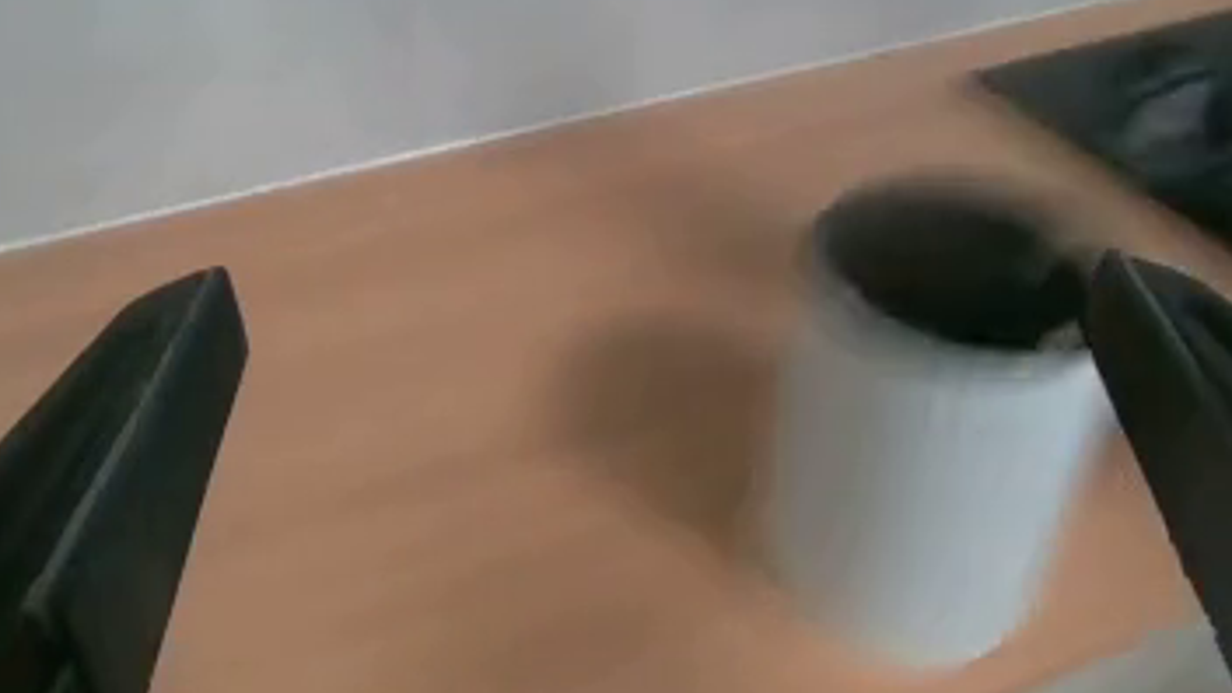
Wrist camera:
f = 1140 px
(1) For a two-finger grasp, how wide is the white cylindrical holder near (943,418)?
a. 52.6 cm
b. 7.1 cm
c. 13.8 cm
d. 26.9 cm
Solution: c. 13.8 cm
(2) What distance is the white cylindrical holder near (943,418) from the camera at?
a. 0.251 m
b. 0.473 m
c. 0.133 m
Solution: b. 0.473 m
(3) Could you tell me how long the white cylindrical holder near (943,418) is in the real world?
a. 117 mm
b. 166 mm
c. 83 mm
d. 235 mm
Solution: d. 235 mm
